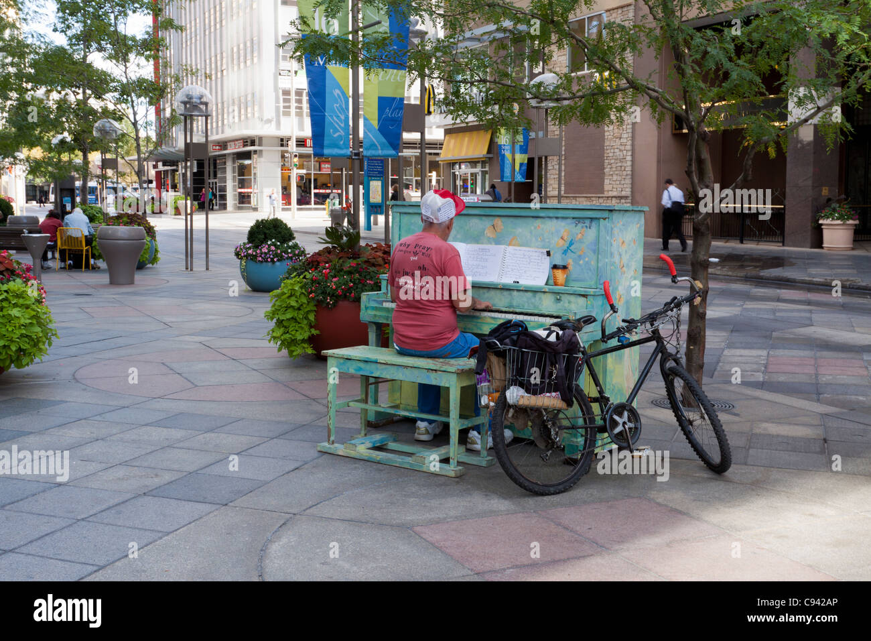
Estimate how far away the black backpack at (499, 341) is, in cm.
526.2
